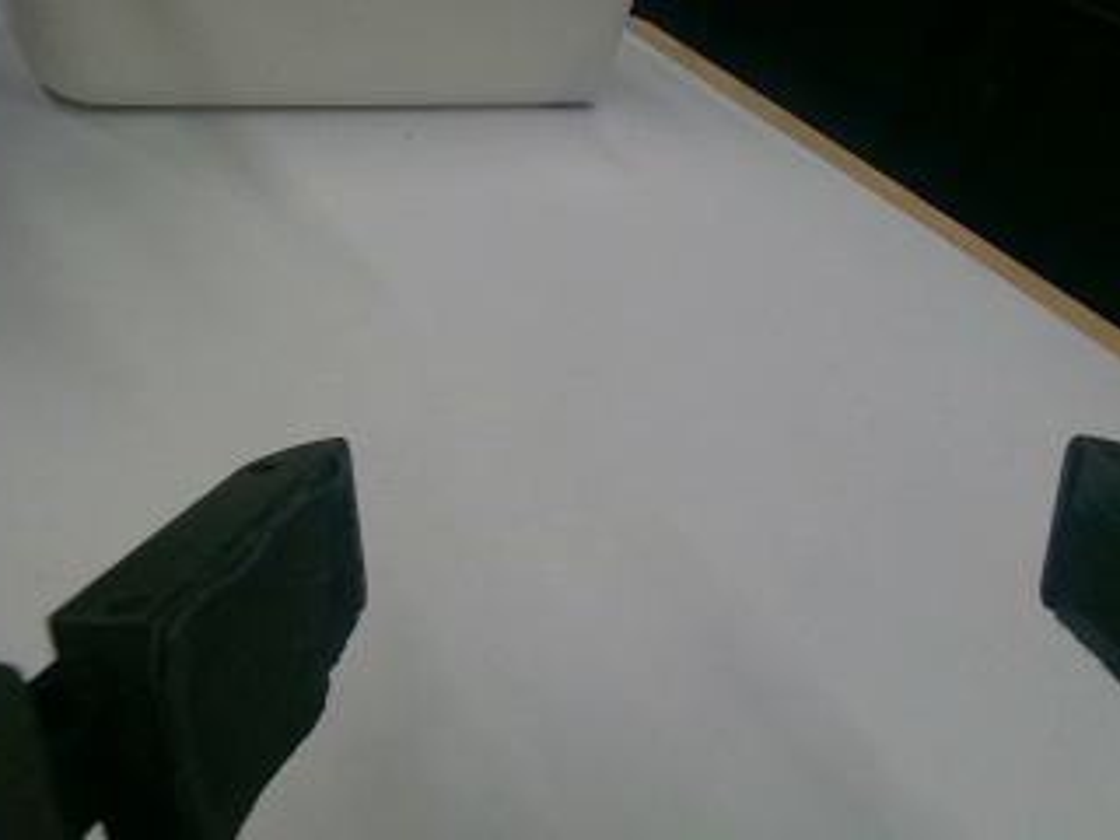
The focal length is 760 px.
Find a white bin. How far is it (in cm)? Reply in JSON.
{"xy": [113, 50], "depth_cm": 27.1}
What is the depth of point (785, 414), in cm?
27.2
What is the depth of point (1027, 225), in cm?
162.1
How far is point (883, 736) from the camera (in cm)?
18.7
